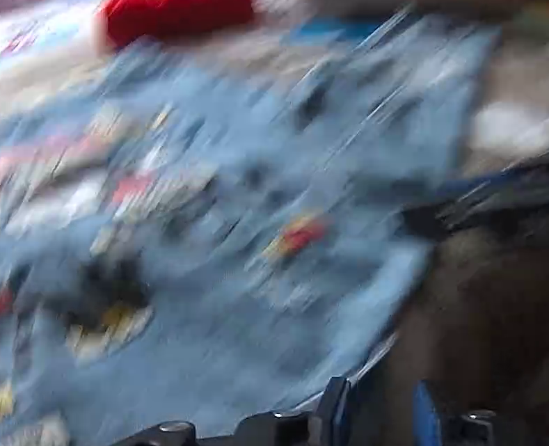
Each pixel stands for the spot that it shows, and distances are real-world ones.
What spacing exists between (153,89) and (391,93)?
0.659 ft

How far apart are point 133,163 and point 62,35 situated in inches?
23.05

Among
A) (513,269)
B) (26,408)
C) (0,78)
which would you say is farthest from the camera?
(0,78)

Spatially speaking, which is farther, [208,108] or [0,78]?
[0,78]

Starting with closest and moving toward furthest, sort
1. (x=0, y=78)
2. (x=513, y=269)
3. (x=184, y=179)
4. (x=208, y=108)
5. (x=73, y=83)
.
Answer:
(x=513, y=269), (x=184, y=179), (x=208, y=108), (x=73, y=83), (x=0, y=78)

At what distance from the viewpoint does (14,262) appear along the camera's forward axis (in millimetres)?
236

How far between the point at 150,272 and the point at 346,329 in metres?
0.09

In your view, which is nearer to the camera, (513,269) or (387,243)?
(513,269)

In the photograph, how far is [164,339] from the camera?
0.656 feet

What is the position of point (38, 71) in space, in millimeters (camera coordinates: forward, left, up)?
(589, 304, 192)

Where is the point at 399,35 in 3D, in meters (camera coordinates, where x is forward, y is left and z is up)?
(0.474, -0.114, 0.185)

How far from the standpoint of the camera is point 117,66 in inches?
19.70

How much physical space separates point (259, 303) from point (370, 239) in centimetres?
6.2

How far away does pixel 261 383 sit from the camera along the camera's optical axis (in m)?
0.18

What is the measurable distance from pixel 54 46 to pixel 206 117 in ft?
1.61

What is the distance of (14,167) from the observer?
0.33 m

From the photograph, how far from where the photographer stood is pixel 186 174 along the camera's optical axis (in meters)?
0.29

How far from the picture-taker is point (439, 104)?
0.35 m

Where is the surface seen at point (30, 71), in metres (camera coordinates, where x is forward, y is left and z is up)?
(0.598, 0.321, 0.196)

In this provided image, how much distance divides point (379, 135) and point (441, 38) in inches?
8.32

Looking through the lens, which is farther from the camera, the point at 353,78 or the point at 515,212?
the point at 353,78

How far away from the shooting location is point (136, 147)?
13.38 inches

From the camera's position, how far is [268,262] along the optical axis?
226mm
